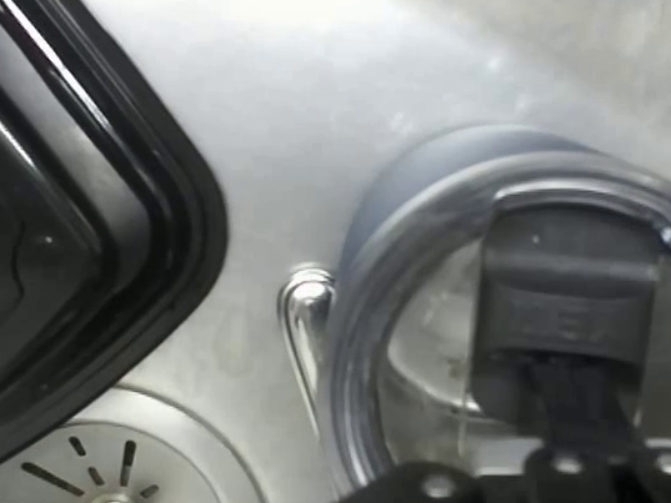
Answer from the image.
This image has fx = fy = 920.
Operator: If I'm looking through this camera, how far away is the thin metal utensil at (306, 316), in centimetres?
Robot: 26.3 centimetres
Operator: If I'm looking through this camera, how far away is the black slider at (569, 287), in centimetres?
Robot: 16.4 centimetres
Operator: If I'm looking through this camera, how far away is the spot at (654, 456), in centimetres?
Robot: 12.6 centimetres
